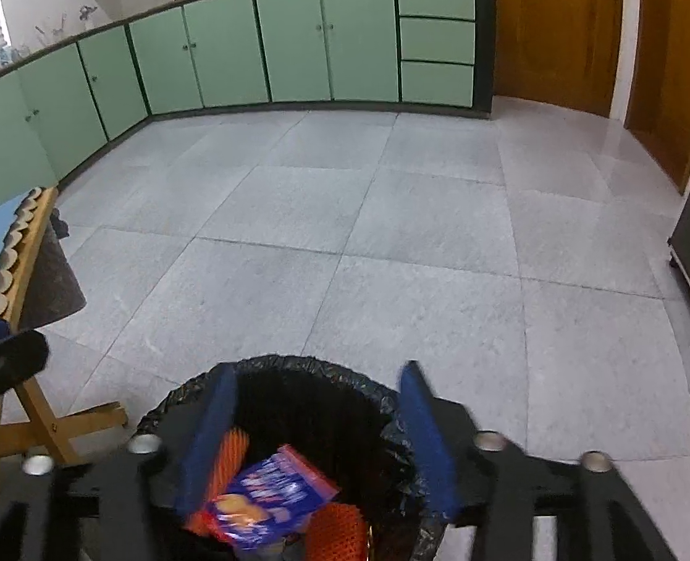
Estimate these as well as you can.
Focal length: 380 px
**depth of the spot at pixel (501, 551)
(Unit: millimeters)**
54

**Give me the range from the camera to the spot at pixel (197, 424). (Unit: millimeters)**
90

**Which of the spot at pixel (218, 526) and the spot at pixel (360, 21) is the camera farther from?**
spot at pixel (360, 21)

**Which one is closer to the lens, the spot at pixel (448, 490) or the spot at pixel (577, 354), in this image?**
spot at pixel (448, 490)

